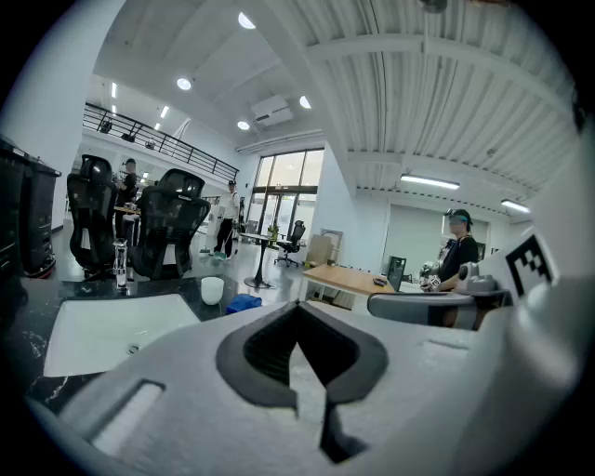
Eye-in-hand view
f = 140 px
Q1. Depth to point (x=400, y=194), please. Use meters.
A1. 3.516 meters

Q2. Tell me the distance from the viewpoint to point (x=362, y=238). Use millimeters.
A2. 3913 millimeters

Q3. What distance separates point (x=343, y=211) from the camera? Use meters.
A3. 4.173 meters

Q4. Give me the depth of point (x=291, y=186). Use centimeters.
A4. 524.5 centimeters

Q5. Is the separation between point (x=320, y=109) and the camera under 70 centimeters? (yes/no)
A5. no

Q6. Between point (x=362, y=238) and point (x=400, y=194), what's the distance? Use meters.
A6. 1.765 meters

